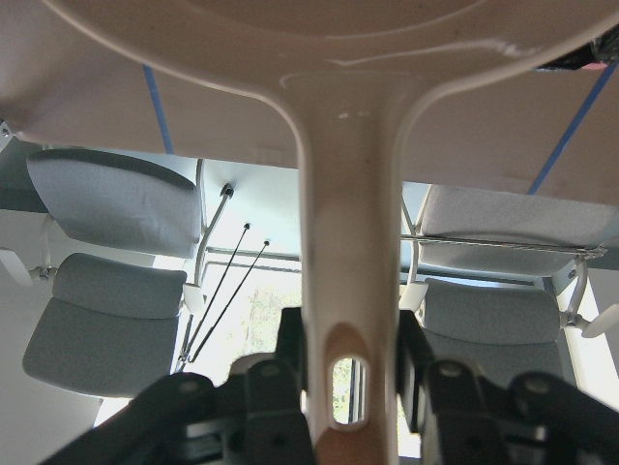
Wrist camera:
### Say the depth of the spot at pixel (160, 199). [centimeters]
106.4 cm

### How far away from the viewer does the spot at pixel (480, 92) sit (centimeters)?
44.3 cm

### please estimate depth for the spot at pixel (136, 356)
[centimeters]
114.3 cm

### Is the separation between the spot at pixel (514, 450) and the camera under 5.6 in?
yes

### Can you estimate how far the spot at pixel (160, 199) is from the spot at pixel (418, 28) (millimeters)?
1000 mm

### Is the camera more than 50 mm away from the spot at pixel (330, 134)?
yes

